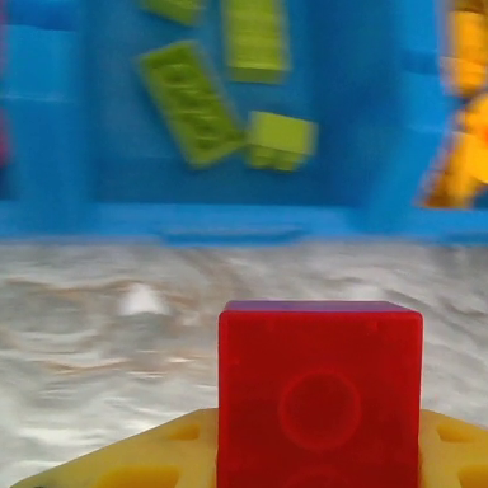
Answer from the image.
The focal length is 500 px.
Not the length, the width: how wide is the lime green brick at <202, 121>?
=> About 3.5 cm.
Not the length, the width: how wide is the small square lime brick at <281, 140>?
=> About 3.5 cm.
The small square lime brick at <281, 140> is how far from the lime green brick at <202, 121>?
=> 4.4 cm
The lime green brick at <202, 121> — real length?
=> It comes to about 6.7 cm.
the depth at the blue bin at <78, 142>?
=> 18.4 cm from the camera.
